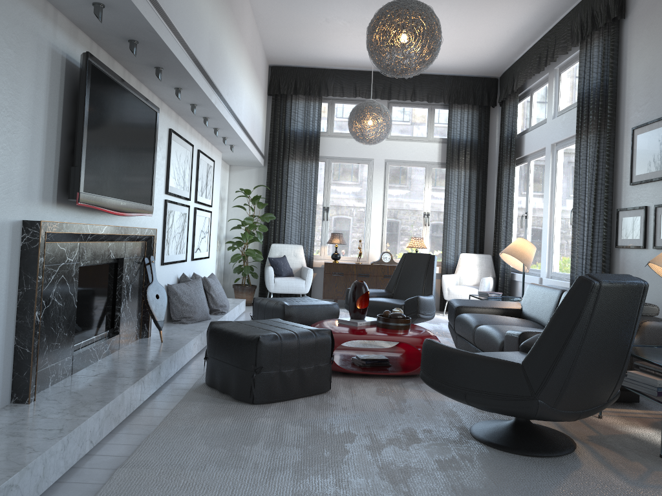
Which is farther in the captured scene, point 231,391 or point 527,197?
point 527,197

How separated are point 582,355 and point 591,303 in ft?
0.72

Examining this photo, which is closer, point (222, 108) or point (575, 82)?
point (222, 108)

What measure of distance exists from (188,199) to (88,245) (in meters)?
2.24

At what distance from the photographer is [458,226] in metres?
7.92

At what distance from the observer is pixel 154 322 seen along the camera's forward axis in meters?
3.85

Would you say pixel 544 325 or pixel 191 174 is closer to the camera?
pixel 544 325

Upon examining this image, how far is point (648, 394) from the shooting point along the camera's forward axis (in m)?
2.73

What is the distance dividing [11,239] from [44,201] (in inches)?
11.9

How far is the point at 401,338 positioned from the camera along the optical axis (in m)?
3.78

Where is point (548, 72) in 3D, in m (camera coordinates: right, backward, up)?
(2.47, -6.49, 1.74)

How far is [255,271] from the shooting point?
8021 millimetres

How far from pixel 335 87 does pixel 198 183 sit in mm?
3057

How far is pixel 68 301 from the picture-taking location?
9.20 ft

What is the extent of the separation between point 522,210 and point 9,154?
20.4 ft

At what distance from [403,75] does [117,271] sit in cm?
224

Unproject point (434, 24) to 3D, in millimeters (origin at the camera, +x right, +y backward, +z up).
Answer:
(692, -3846, 1345)

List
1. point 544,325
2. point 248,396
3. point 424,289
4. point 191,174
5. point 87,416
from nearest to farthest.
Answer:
point 87,416
point 248,396
point 544,325
point 191,174
point 424,289

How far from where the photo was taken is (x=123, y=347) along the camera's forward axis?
3.63 metres

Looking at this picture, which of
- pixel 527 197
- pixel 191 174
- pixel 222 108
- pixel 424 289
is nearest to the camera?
pixel 222 108

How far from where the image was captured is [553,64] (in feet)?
20.9

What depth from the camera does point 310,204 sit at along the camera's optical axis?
794cm

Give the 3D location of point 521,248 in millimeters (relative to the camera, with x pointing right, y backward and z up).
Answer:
(1802, -5423, -221)
